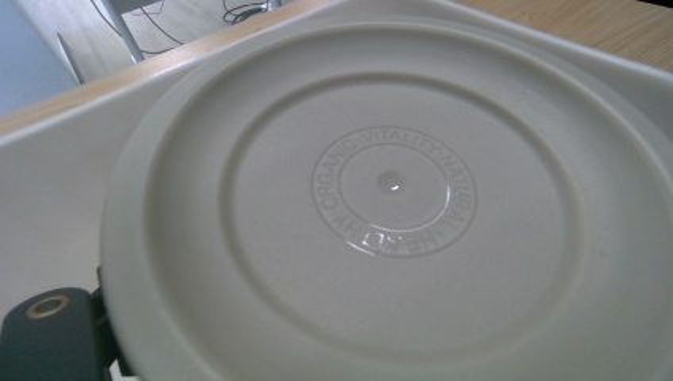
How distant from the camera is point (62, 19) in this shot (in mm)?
2086

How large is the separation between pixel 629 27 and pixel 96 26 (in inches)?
98.19

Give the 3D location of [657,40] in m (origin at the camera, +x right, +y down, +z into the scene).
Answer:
(0.249, -0.116, 0.266)

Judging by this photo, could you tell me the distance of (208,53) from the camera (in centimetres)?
32.7

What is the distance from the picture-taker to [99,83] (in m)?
0.31

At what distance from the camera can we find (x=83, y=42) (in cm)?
186.1

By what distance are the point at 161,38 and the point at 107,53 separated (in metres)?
0.28

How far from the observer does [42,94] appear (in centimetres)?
130.3

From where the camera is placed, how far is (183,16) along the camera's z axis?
1923 mm

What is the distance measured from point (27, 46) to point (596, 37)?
1688mm

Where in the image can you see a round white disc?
(389, 197)

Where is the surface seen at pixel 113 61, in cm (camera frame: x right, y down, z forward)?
(-109.7, -63.8, 167.9)

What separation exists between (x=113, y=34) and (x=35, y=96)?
793 mm

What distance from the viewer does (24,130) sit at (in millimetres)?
279

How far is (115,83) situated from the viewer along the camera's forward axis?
1.022 feet
